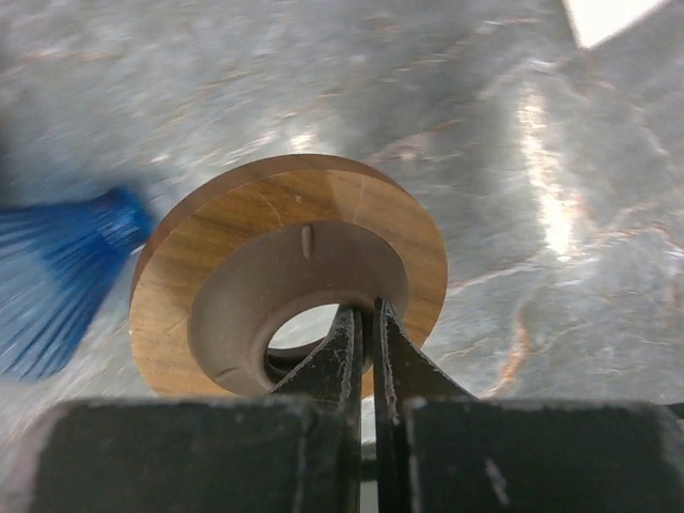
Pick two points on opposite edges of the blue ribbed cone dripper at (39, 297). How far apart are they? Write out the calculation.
Actual span ≈ 8.0 cm
Edge pixels: (28, 207), (50, 374)
Apparent span = √((50 - 28)² + (374 - 207)²) = 168 px
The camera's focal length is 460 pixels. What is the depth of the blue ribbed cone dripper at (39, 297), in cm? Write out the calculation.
Depth = focal length · actual span / apparent span = 460 · 8.0 / 168 = 21.9 cm
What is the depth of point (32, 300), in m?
0.203
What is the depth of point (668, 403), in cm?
22.2
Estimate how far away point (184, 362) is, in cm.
13.6
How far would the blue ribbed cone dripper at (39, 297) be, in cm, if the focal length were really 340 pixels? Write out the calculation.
Depth = focal length · actual span / apparent span = 340 · 8.0 / 168 = 16.2 cm
